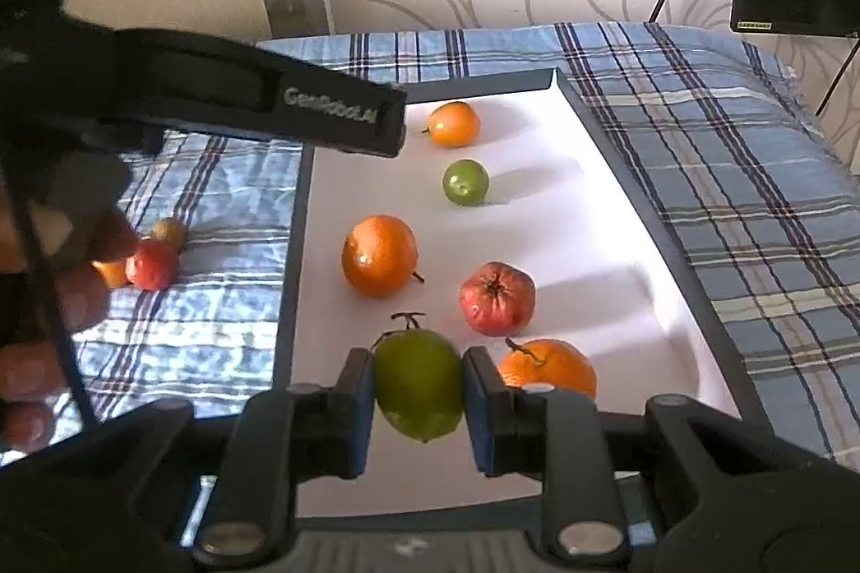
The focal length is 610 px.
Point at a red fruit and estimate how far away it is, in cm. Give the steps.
Pixel: (497, 298)
Endpoints: (462, 285), (532, 317)
Span in the image = sqrt((532 - 462)**2 + (317 - 285)**2) = 77 px
Physical span ~ 3.3 cm
Depth = focal length * physical span / span in the image = 610 * 3.3 / 77 = 26.1 cm
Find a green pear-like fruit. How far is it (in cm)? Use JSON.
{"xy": [418, 391], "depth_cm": 12.8}
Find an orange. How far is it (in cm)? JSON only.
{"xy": [548, 367], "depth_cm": 22.1}
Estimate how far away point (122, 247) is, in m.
0.161
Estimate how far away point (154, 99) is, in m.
0.123
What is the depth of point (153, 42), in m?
0.119
